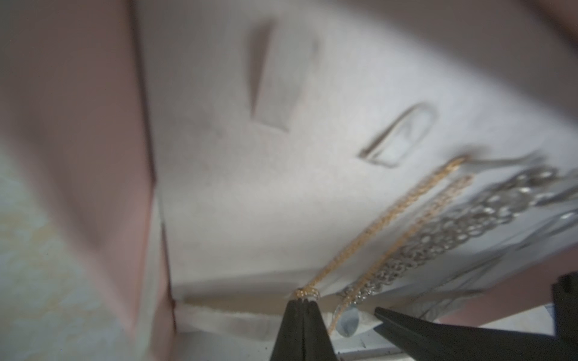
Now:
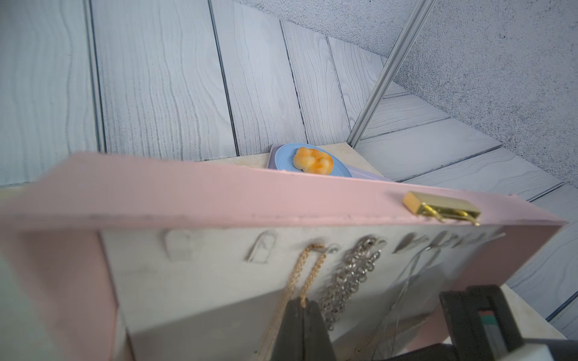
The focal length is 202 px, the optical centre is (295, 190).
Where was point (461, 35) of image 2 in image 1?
out of view
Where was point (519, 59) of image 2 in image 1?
out of view
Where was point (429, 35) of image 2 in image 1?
out of view
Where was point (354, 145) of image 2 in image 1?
hidden
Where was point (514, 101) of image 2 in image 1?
out of view
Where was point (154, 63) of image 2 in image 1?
out of view
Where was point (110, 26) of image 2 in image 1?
out of view
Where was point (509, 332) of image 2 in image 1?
moved
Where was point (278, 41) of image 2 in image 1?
out of view
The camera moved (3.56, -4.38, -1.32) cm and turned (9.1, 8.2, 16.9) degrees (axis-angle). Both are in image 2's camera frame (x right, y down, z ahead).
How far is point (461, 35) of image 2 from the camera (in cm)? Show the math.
In image 1: out of view, so can't triangulate
Depth by eye ≈ 47.8 cm
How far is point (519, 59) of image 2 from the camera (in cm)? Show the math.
In image 1: out of view, so can't triangulate
Depth by eye ≈ 42.2 cm
